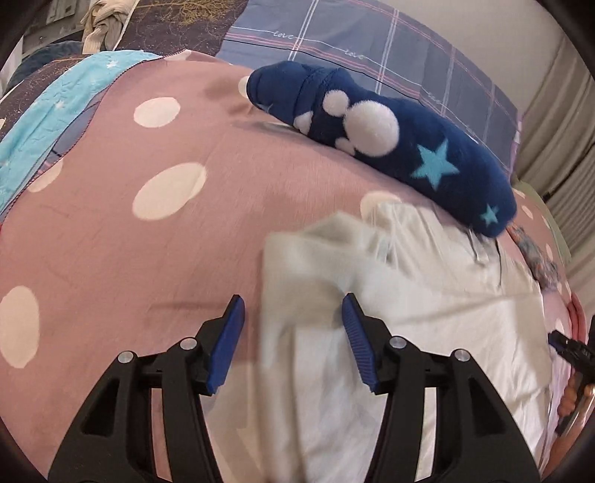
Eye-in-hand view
Which is at less depth: point (x=353, y=301) or point (x=348, y=56)?
=> Point (x=353, y=301).
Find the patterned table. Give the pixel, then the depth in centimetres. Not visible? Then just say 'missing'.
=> missing
Depth estimate for the pink polka-dot bedspread at (x=130, y=260), please. (in centimetres) A rough figure will do. Not visible? Then just say 'missing'.
=> 12 cm.
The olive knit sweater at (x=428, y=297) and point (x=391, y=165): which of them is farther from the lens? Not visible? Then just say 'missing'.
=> missing
Give the depth of the white garment at (x=427, y=297) relative to the camera. (in centimetres) A rough figure will do. Not visible? Then just say 'missing'.
=> 15 cm.
